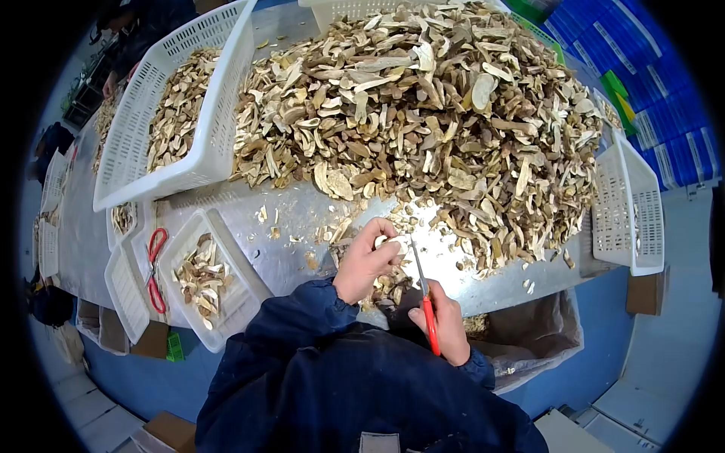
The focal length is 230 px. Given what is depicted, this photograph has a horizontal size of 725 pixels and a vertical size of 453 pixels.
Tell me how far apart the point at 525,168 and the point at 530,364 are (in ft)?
1.818

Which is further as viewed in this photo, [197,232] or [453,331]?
[197,232]

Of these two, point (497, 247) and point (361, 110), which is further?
point (497, 247)

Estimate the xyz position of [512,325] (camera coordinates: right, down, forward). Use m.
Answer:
(0.598, 0.371, 0.832)

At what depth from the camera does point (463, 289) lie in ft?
1.477

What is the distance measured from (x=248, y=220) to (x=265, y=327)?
0.226 meters

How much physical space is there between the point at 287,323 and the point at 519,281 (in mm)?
490

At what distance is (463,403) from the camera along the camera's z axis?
212mm

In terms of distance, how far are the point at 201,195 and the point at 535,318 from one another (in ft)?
3.764

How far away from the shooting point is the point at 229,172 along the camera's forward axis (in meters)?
0.414

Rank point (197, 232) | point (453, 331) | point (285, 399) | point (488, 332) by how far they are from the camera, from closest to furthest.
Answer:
point (285, 399) → point (453, 331) → point (197, 232) → point (488, 332)

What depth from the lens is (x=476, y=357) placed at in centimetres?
32.0

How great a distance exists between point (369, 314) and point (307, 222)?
0.692 feet

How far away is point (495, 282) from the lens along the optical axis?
0.455 m

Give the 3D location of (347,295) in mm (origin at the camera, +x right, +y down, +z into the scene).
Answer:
(-36, 71, 295)

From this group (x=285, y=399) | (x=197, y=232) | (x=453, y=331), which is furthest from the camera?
(x=197, y=232)

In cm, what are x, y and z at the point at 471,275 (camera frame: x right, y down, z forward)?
(20.1, 7.2, 45.2)

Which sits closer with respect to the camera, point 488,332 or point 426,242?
point 426,242

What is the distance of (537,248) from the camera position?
1.437ft

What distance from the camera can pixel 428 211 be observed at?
44.8cm

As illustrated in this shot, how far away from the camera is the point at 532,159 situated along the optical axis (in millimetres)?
324

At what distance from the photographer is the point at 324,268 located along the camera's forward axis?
42.8 centimetres

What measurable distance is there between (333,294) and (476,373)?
25.9 cm
